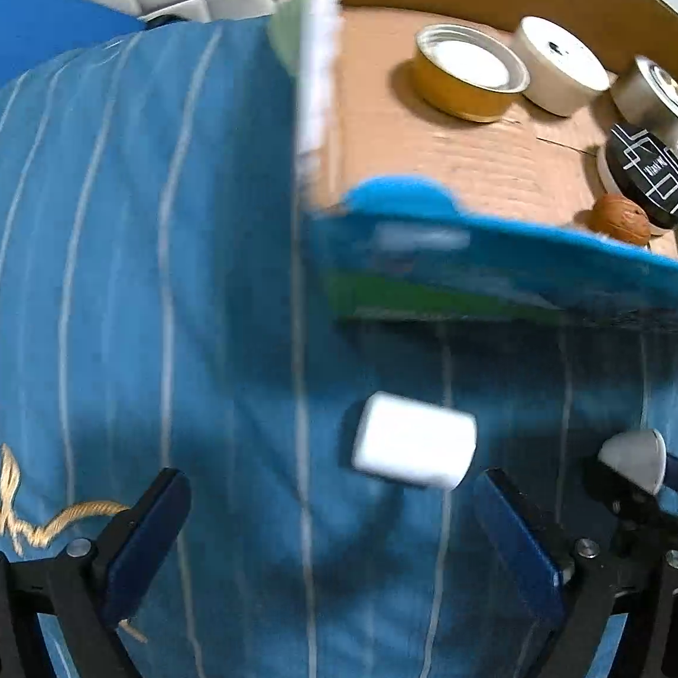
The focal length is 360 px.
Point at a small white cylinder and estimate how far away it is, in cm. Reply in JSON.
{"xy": [408, 441], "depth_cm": 13.4}
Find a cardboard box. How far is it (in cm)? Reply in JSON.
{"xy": [526, 166], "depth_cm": 15.4}
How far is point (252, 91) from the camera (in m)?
0.158
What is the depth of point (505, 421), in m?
0.152
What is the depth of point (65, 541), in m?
0.152
